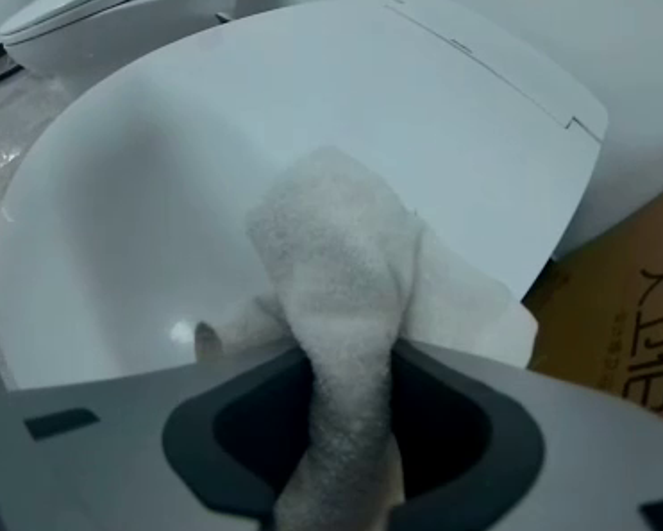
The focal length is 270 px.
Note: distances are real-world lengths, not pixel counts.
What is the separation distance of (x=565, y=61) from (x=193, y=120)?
627mm

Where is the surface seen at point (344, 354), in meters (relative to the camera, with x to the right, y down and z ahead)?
(0.004, 0.031, 0.095)

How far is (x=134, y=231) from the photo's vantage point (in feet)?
0.487

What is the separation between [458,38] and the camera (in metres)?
0.250

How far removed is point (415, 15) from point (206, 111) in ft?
1.074

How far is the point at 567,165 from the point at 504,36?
11.11 inches

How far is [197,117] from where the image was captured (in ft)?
0.572

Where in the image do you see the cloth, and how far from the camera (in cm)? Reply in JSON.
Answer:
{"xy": [331, 252], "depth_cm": 10.4}

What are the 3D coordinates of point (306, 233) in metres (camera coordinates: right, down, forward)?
(-0.010, -0.012, 0.106)

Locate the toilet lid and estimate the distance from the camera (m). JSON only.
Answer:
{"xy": [227, 163], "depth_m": 0.165}

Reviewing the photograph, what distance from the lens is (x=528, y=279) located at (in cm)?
15.0

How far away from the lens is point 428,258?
11.5 cm

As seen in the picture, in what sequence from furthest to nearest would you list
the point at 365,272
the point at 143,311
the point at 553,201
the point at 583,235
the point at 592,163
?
the point at 583,235, the point at 592,163, the point at 553,201, the point at 143,311, the point at 365,272

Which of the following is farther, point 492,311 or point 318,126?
point 318,126

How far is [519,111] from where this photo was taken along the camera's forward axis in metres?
0.209

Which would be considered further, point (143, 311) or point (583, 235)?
point (583, 235)

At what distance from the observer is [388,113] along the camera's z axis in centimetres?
19.0

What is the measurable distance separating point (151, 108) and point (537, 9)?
633 mm

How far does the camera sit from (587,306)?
41.9cm
